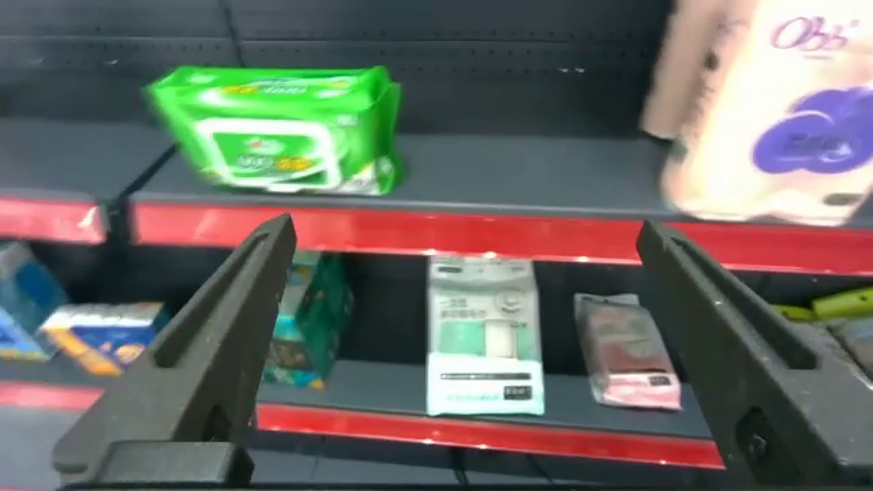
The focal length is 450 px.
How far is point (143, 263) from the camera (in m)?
0.813
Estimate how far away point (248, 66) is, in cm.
59.9
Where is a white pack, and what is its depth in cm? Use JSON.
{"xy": [484, 334], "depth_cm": 66.0}
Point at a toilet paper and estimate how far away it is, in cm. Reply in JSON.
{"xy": [771, 116], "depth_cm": 32.0}
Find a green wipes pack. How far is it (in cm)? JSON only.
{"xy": [273, 130], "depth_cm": 35.5}
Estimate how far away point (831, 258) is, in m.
0.382
